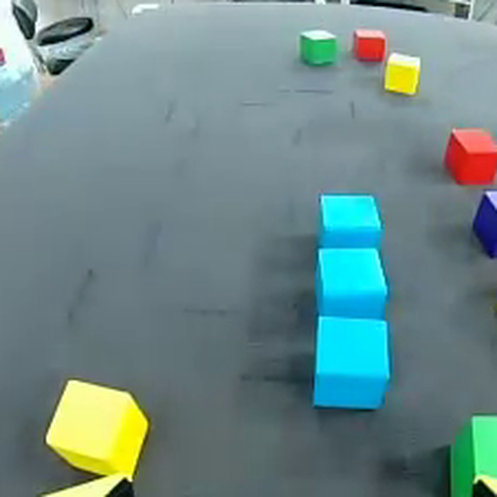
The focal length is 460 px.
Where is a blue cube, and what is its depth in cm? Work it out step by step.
Location: (355, 368)
Opposite edges: (349, 408), (355, 318)
Apparent size = √((355 - 349)² + (408 - 318)²) = 90 px
True size ≈ 4.0 cm
Distance = focal length × true size / apparent size = 460 × 4.0 / 90 = 20.4 cm
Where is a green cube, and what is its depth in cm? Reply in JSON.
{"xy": [495, 447], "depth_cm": 16.9}
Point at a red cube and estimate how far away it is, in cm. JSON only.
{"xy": [471, 155], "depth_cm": 30.4}
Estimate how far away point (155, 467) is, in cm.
19.0
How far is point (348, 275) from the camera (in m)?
0.223
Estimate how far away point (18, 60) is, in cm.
140.8
